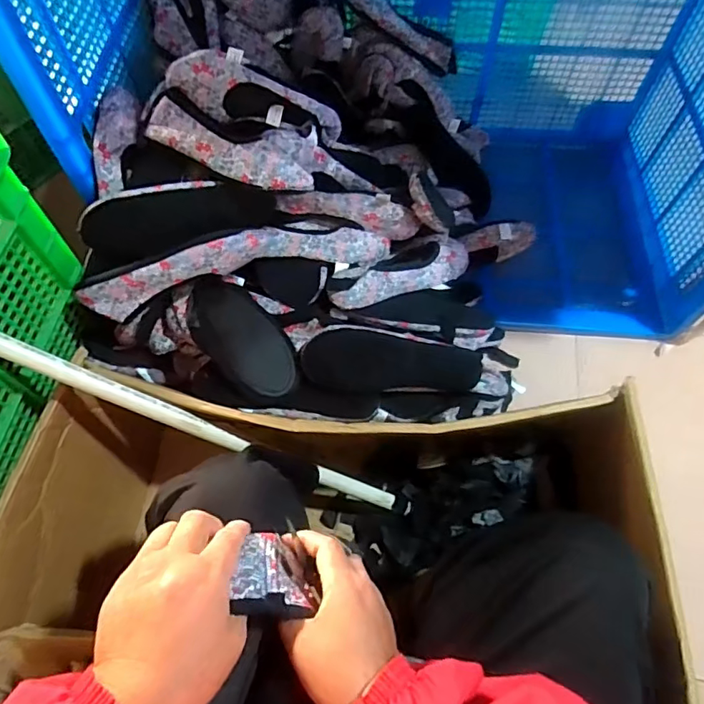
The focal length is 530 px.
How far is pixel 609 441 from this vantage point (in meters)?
0.687

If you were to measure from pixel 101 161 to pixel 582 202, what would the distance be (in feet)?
3.284

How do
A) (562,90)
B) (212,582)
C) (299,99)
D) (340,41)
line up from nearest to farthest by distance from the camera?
(212,582)
(299,99)
(340,41)
(562,90)

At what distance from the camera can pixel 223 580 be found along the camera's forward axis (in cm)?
34.0

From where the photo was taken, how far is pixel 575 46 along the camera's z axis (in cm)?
111.4

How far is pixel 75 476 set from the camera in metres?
0.705

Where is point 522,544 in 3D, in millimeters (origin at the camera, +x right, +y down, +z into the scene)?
(168, 189, 520)

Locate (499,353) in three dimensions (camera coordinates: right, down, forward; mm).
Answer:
(280, 2, 1009)

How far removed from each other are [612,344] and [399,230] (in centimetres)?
53.2

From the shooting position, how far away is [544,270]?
1.109 metres

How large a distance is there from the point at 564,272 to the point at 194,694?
40.90 inches

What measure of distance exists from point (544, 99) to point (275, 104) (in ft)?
2.341

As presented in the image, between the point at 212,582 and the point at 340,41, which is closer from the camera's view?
the point at 212,582

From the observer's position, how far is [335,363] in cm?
74.9

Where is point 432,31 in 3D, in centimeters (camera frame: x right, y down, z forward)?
(15.5, -61.8, 101.9)

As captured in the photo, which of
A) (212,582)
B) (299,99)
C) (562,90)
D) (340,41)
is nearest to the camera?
(212,582)

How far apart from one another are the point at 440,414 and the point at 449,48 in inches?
29.58

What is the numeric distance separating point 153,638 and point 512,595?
32.2 cm

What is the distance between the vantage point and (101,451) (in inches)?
28.98

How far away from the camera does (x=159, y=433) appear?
37.21 inches

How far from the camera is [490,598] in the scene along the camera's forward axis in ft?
1.643

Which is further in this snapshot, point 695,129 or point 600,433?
point 695,129
